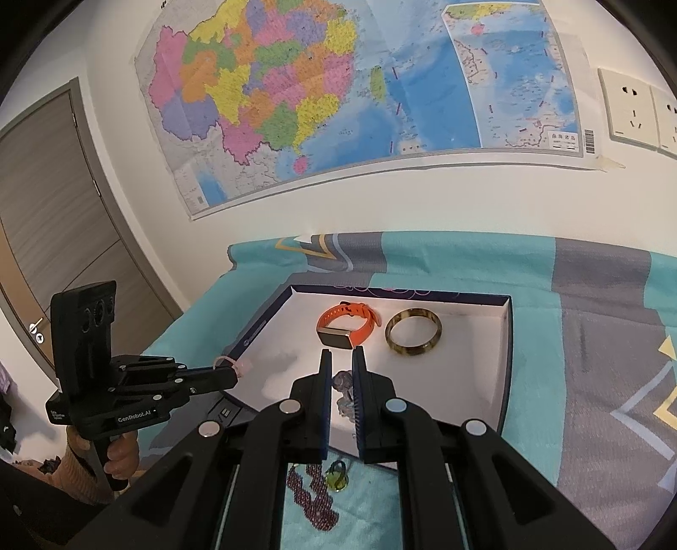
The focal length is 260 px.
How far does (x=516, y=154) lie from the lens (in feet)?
0.71

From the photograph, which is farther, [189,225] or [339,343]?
[189,225]

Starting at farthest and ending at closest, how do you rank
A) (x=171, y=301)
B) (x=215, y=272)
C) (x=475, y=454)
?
(x=171, y=301) → (x=215, y=272) → (x=475, y=454)

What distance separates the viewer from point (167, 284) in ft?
4.08

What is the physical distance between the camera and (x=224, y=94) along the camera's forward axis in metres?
0.35

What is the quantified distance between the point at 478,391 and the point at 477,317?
0.09 metres

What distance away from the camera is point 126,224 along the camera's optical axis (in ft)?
3.29

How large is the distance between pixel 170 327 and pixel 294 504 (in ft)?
1.52

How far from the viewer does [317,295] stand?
1.197 feet

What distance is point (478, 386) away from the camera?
195 millimetres

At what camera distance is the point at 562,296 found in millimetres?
213

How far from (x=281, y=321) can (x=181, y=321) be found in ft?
0.93

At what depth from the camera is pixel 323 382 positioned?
3.59 inches

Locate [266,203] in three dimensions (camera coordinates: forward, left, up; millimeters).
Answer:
(488, 148, 180)

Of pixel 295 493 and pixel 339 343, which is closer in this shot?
pixel 295 493

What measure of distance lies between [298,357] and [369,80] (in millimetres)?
359

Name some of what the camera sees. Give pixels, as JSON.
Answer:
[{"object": "smartwatch", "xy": [345, 328]}, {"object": "bangle", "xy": [414, 337]}, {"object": "teal-and-grey patterned cloth", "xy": [593, 339]}]

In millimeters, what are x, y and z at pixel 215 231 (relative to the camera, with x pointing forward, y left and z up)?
(663, 353, 173)
